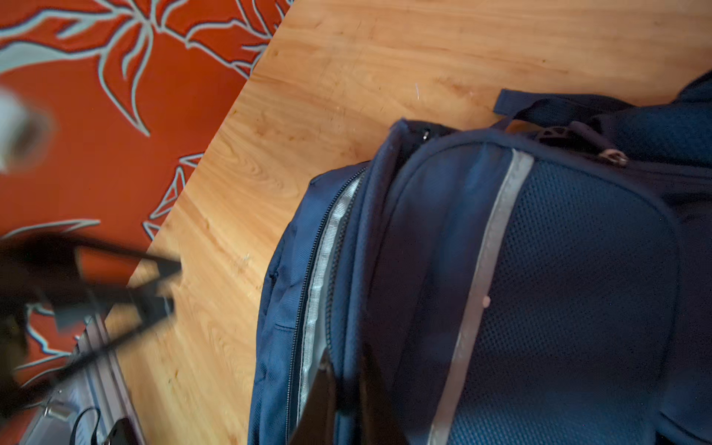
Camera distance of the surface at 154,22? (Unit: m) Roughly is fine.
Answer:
Approximately 0.38m.
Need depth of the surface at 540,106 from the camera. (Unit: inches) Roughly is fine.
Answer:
Approximately 9in.
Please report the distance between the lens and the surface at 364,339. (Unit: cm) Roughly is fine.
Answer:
Approximately 9cm.
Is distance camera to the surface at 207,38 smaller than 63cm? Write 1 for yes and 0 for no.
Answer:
1
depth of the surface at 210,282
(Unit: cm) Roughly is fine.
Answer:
Approximately 37cm.
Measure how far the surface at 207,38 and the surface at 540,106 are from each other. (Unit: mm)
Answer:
Approximately 510mm.
